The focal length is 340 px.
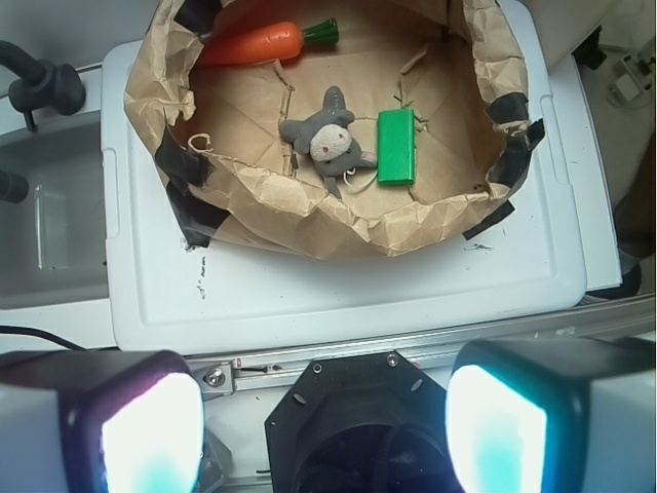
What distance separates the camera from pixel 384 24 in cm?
28.2

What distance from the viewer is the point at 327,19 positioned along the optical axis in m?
0.27

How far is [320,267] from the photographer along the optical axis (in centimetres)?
28.2

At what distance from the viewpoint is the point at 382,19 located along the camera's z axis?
0.28 metres

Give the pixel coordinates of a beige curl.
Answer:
(200,139)

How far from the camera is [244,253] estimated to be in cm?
28.5

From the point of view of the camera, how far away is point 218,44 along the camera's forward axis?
27.2cm

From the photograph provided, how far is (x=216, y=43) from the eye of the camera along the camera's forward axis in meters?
0.27
